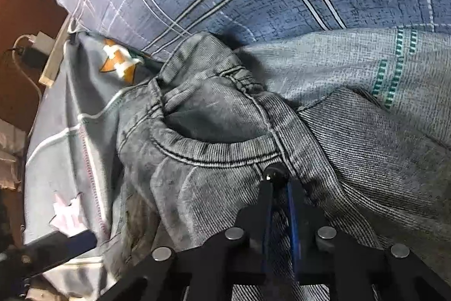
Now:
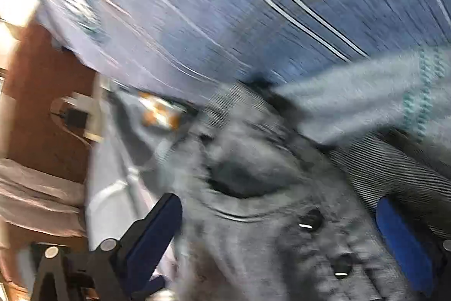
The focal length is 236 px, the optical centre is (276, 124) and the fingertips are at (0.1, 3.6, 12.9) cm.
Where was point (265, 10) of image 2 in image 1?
out of view
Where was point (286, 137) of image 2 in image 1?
[254, 88]
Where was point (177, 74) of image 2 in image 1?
[149, 19]
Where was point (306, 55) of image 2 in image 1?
[285, 13]
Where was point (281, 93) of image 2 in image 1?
[250, 51]
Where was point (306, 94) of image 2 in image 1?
[276, 54]
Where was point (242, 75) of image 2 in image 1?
[215, 25]
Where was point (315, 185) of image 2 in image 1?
[281, 138]
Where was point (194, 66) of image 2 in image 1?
[170, 10]
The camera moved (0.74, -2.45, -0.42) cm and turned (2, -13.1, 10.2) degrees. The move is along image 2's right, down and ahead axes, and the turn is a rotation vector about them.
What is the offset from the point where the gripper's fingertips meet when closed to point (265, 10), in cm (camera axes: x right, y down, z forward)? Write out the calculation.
Same point in image 1: out of view, so can't triangulate
Depth ≈ 10.9 cm
Right of the camera ≈ -0.5 cm
Down from the camera ≈ -5.7 cm
Offset = (right, down, depth) − fingertips = (-0.5, -5.7, 10.9) − (0.1, 3.6, 12.9) = (-0.6, -9.3, -2.0) cm
Between the fingers? no
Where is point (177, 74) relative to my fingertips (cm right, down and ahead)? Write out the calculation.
Same point in image 1: (149, 19)
Lens distortion: too large to triangulate
Depth ≈ 21.2 cm
Right of the camera ≈ -9.6 cm
Down from the camera ≈ -4.9 cm
Offset = (right, down, depth) − fingertips = (-9.6, -4.9, 21.2) − (0.1, 3.6, 12.9) = (-9.7, -8.5, 8.3) cm
Between the fingers? no
